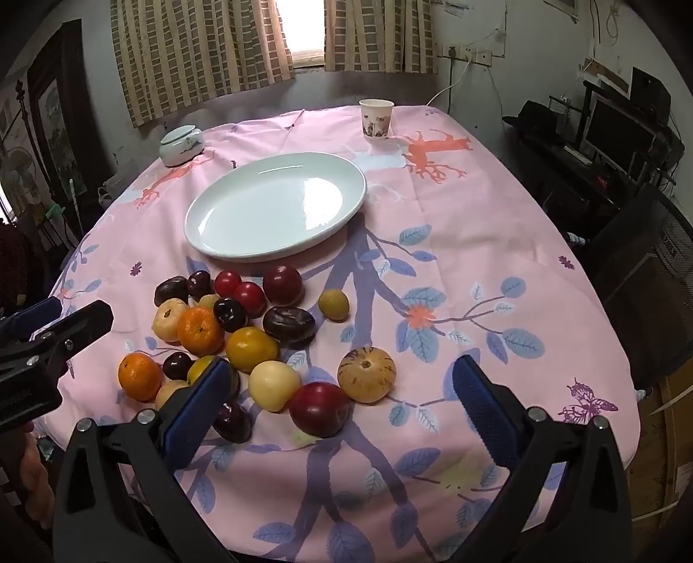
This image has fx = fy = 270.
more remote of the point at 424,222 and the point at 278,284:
point at 424,222
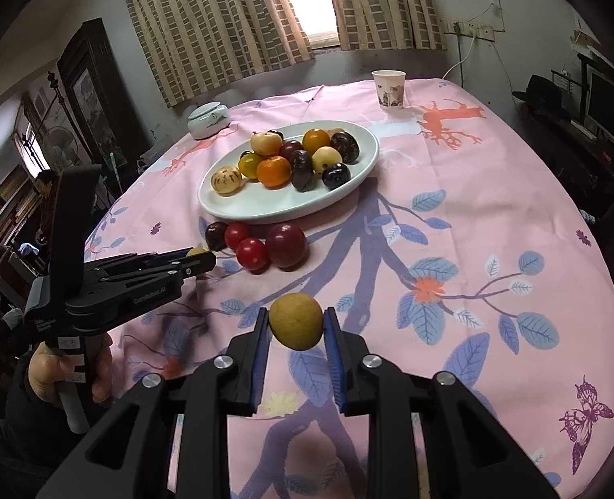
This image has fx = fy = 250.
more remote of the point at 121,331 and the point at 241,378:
point at 121,331
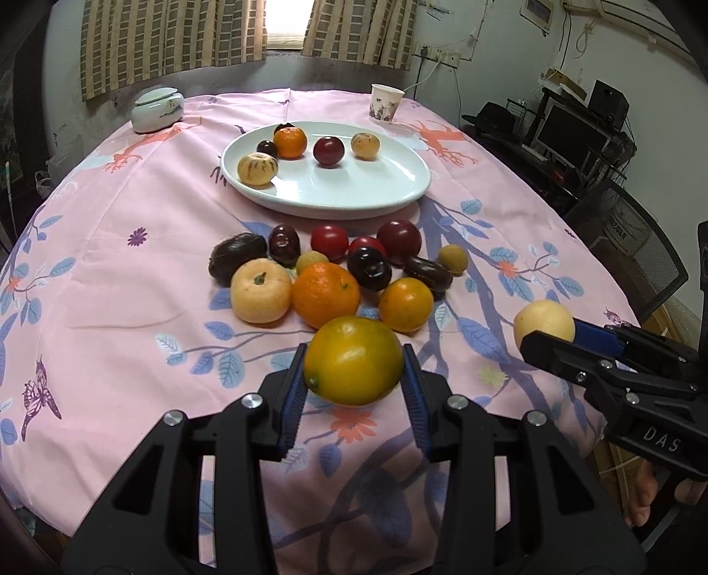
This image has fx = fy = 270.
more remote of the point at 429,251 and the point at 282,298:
point at 429,251
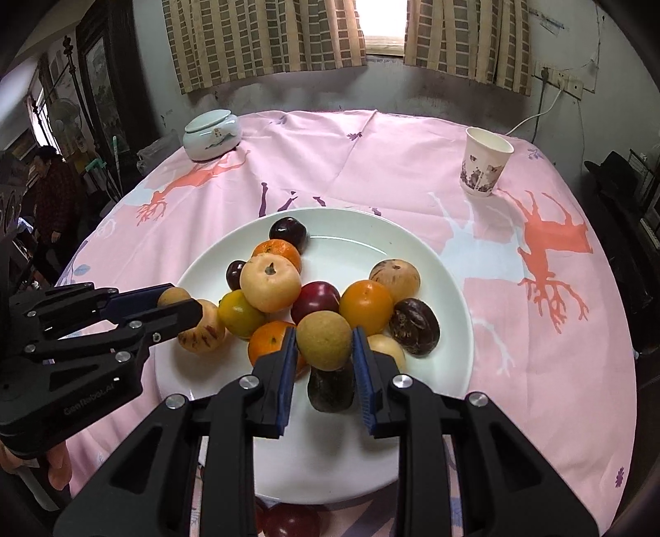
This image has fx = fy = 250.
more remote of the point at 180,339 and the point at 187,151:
point at 187,151
